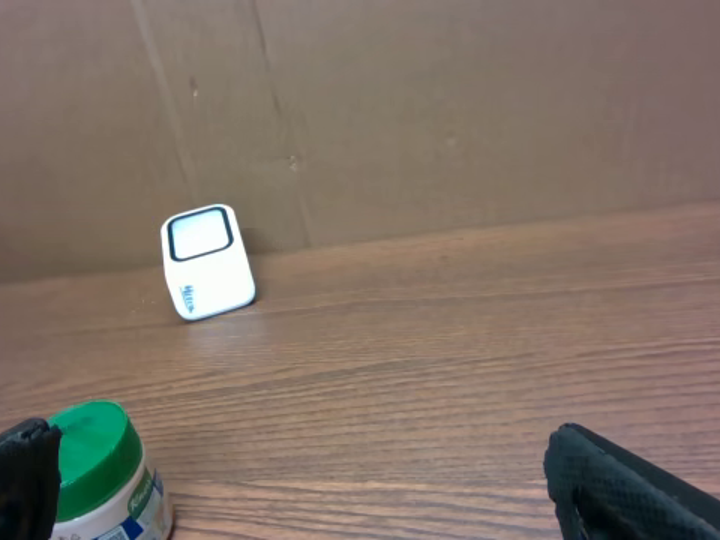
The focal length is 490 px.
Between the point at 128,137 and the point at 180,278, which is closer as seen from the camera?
the point at 180,278

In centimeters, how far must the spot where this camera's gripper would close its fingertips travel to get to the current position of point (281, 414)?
29.0

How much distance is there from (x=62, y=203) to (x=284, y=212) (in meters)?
0.337

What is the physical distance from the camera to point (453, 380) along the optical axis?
0.377 meters

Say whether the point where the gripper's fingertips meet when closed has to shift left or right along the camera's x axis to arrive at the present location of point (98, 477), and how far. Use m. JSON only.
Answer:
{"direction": "left", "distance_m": 0.125}

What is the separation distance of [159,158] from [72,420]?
0.434m

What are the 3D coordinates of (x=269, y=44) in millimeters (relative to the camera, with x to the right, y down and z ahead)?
(-103, -256, 542)

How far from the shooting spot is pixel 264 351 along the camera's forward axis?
448 mm

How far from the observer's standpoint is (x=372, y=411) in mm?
359

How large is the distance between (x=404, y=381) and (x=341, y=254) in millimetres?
262

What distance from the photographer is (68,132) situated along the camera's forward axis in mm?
618

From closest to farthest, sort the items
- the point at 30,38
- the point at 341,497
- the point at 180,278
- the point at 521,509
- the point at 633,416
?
the point at 521,509 → the point at 341,497 → the point at 633,416 → the point at 180,278 → the point at 30,38

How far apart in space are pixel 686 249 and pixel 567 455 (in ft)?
1.603

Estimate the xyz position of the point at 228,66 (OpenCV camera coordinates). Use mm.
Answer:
(-155, -239, 557)

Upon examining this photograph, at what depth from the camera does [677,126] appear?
54.0 cm

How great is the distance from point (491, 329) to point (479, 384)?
0.072 metres

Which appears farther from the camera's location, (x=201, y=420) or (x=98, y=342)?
(x=98, y=342)

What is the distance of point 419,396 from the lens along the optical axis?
36.5cm

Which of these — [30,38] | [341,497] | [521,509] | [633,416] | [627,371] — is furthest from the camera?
[30,38]

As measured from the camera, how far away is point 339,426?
35.0cm

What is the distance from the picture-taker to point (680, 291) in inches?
17.10

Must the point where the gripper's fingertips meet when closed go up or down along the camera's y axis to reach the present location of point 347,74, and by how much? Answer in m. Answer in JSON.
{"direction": "up", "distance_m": 0.255}

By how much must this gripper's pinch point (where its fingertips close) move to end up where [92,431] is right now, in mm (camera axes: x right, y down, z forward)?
(-141, 56, 164)

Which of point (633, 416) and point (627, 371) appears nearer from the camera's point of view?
point (633, 416)

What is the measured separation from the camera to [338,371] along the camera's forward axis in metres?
0.407

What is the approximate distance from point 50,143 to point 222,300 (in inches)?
14.27

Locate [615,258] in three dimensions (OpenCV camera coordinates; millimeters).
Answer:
(249, -11, 500)
